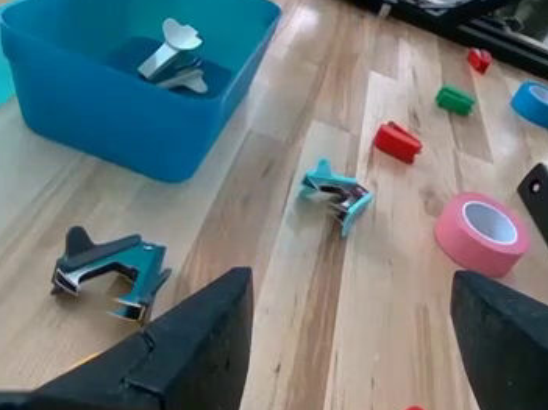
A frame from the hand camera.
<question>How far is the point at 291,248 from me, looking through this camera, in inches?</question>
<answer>12.1 in</answer>
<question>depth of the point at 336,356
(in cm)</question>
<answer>25.9 cm</answer>
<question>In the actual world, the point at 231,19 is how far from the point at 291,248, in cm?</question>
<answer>22.0 cm</answer>
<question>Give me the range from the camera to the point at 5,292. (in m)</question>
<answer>0.237 m</answer>
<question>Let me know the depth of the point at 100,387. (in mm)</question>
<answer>61 mm</answer>
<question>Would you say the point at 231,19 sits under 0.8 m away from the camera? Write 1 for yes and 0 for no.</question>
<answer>1</answer>
